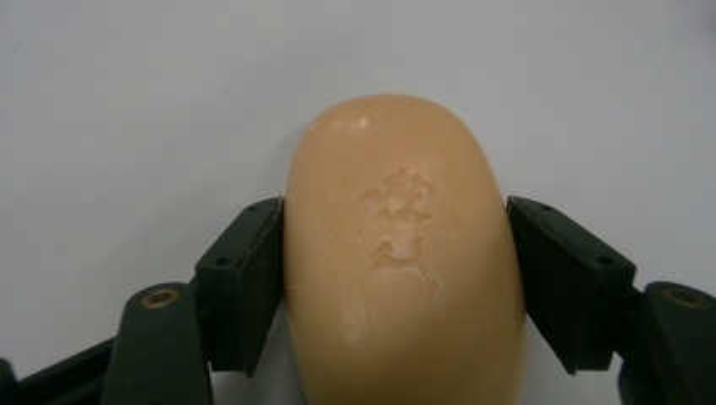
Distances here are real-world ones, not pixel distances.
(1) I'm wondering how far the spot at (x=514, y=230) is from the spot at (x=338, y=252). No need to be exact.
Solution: 46 mm.
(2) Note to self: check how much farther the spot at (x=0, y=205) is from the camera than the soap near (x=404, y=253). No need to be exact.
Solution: 38 mm.
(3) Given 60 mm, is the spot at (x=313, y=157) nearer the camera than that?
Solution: Nope.
